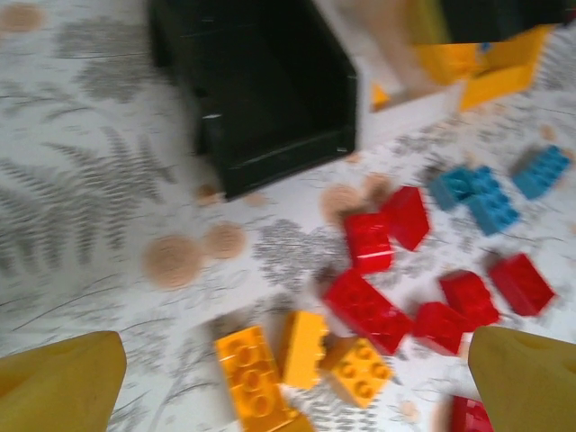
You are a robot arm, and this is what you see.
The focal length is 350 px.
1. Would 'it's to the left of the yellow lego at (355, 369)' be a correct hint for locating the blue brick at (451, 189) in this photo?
No
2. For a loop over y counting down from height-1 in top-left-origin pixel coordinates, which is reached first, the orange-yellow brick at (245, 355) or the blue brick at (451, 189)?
The orange-yellow brick
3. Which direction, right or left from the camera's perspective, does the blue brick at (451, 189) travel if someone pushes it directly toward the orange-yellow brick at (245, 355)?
Left
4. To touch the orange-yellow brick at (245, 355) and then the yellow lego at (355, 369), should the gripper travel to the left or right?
Right
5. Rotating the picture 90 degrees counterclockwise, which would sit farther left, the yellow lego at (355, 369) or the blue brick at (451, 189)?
The blue brick
